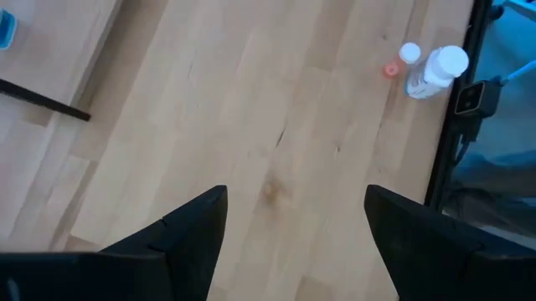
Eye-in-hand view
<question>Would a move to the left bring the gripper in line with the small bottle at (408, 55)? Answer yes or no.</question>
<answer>No</answer>
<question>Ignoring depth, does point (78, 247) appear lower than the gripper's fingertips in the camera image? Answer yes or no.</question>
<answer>Yes</answer>
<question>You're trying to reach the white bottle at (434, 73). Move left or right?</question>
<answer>Right</answer>
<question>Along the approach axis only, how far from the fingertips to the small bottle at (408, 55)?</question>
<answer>299 mm</answer>
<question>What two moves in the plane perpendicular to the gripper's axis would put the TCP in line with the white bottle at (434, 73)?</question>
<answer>209 mm to the right, 32 mm up</answer>
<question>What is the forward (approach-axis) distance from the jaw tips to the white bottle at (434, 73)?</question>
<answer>281 mm</answer>
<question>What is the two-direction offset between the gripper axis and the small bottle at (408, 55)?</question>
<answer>179 mm to the right, 56 mm up</answer>
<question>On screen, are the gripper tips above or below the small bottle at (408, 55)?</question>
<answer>Below</answer>
